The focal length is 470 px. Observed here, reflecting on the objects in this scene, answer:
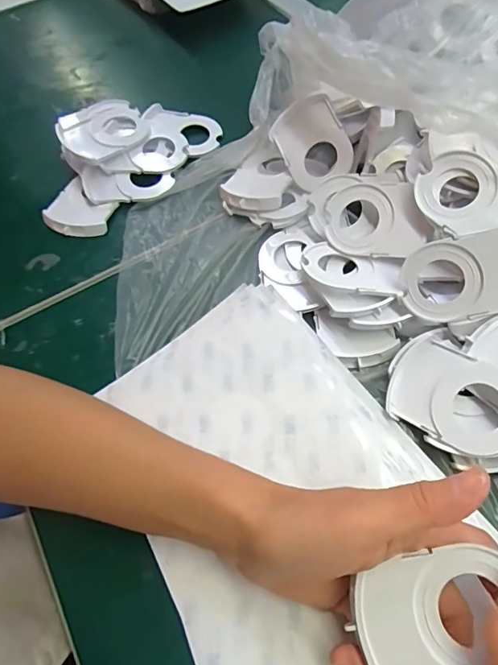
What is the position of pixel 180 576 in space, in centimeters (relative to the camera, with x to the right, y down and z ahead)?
(-3.6, 13.4, 27.0)

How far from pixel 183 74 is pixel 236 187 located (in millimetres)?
291

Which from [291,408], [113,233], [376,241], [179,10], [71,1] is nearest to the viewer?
[291,408]

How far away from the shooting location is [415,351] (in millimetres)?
300

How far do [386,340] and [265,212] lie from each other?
0.148m

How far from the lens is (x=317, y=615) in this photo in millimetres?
250

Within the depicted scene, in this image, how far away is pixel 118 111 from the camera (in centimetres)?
46.1

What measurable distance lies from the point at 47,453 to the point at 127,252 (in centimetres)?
18.7

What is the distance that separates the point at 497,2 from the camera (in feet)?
1.109

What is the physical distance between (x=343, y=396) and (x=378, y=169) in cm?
18.1

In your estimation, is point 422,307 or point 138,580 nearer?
point 138,580

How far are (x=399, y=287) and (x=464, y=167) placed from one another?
93 mm

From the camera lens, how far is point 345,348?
32.5 cm

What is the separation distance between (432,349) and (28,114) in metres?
0.484

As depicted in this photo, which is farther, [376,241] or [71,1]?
[71,1]

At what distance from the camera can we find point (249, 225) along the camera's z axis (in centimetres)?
39.8

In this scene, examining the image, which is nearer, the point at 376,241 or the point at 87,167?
the point at 376,241

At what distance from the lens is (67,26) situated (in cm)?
60.5

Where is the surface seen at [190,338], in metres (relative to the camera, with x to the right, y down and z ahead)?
(-0.040, 0.004, 0.340)

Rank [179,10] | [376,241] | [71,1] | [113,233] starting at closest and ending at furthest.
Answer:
[376,241], [113,233], [179,10], [71,1]

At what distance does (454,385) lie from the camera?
28.4cm

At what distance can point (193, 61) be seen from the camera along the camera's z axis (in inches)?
23.13

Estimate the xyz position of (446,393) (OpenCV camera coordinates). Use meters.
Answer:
(0.124, 0.038, 0.285)
